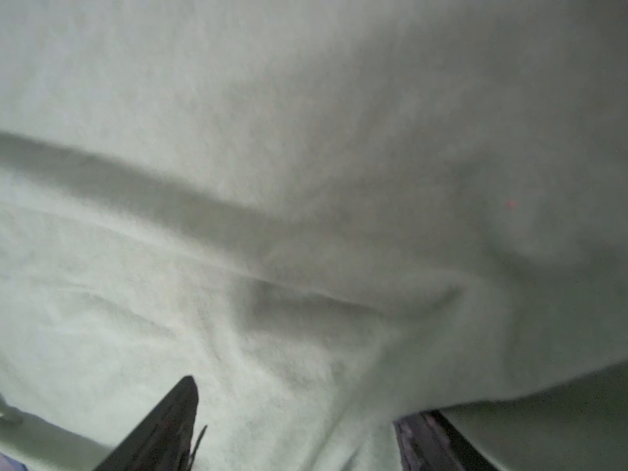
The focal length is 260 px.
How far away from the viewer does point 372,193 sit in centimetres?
8.6

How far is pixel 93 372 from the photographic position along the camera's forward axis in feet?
0.519

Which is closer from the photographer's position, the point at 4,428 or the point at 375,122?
the point at 375,122

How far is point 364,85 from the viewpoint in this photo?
7.9 cm

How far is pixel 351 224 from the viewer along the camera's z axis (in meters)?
0.092

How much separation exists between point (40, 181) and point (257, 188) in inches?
4.52

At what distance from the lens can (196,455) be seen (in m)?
0.148

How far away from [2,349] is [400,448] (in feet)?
0.942

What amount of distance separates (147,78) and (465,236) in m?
0.124

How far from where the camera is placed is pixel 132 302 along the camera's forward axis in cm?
12.7

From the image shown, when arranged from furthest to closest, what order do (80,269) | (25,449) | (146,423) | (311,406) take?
(25,449) > (80,269) > (311,406) > (146,423)

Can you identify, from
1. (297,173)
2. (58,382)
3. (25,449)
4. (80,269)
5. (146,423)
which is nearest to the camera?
(146,423)

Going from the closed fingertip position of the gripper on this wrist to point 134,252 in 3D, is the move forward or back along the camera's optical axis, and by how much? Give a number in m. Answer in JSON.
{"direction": "forward", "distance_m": 0.026}

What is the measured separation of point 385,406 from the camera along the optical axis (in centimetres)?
9.2

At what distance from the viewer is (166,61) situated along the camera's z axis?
0.094 meters

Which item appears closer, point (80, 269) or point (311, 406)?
point (311, 406)

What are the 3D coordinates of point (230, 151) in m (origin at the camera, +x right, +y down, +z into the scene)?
(-0.031, -0.029, 0.096)

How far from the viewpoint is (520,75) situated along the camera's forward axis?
68 mm

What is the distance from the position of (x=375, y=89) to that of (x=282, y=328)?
0.087 metres

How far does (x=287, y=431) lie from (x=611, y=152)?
5.68 inches

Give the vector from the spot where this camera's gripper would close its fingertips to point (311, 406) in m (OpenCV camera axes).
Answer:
(0.005, 0.018, 0.019)

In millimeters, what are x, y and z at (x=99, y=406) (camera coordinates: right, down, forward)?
(-145, 107, 169)

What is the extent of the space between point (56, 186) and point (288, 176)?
116mm

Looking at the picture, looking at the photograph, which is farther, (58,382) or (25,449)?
(25,449)

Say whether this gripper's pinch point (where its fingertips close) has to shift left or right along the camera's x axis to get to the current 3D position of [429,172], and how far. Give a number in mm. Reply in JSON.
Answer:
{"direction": "right", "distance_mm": 40}

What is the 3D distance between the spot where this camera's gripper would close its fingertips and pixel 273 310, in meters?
0.028

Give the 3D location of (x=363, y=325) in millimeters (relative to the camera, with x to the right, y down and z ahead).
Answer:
(18, 31, 99)
